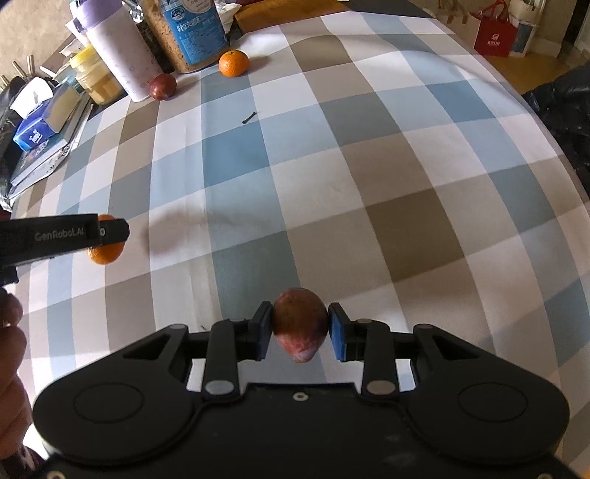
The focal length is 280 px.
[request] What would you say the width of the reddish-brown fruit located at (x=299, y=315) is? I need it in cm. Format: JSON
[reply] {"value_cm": 3.1}
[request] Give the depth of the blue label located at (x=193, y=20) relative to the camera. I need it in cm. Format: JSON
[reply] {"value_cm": 24.2}
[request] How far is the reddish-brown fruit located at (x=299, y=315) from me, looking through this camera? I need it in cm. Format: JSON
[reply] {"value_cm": 12.5}
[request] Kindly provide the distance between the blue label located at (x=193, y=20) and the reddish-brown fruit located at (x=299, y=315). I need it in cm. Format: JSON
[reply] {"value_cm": 35.9}
